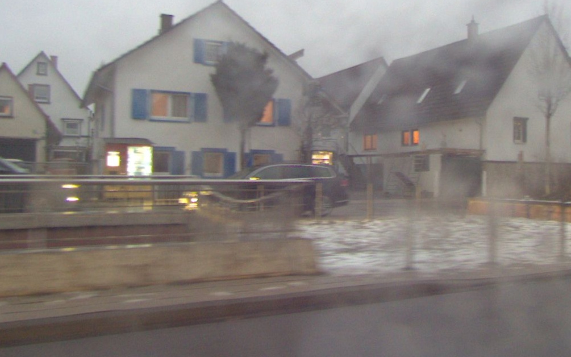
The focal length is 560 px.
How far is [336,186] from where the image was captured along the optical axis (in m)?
15.9

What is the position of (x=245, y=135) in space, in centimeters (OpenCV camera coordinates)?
(-169, -176, 2390)

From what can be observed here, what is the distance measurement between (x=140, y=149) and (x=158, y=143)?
1313 mm

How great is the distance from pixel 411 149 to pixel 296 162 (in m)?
7.16

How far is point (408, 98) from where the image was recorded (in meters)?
34.9

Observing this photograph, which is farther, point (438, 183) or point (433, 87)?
point (433, 87)

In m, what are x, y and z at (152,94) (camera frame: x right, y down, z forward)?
(-5.37, -3.28, 22.88)

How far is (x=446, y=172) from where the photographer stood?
87.9ft

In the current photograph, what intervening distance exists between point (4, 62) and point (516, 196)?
30.1 metres

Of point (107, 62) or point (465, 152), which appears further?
point (465, 152)

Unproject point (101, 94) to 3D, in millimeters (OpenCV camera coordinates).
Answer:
(-8879, -3928, 27503)

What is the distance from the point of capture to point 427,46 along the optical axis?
125 feet

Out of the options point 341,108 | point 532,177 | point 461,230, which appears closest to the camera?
point 461,230

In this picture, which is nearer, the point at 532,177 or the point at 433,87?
the point at 532,177

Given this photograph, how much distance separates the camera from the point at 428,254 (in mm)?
8470

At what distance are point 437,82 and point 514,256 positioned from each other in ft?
87.5

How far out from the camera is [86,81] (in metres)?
24.9

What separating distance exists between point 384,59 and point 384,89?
3.62 meters

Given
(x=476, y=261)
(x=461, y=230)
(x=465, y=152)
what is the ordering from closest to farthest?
(x=476, y=261) < (x=461, y=230) < (x=465, y=152)

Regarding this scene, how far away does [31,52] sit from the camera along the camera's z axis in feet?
159

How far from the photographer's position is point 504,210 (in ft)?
49.7

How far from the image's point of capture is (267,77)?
21.9m

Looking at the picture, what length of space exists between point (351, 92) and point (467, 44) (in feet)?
32.1
